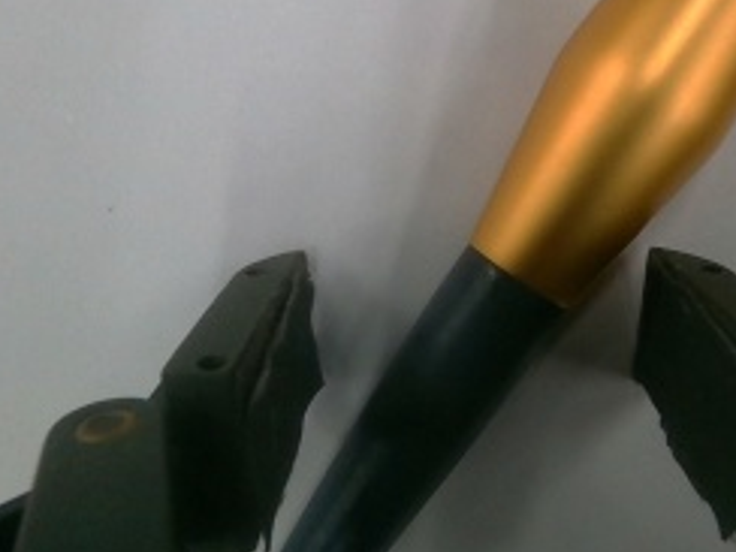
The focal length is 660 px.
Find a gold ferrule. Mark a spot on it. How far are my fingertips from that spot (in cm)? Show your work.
Where the fingertips would meet: at (469, 300), depth ≈ 11.4 cm
Gold ferrule: at (668, 52), depth ≈ 7.8 cm
Ahead = object depth − fingertip depth = 7.8 − 11.4 = -3.6 cm
Right of the fingertips ≈ 2.1 cm
Down from the fingertips ≈ -3.2 cm
Distance = √(ahead² + right² + down²) = √((-3.6)² + 2.1² + (-3.2)²) = 5.3 cm
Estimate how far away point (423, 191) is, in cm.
10.4
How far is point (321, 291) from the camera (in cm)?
10.5
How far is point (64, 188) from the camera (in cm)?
10.2
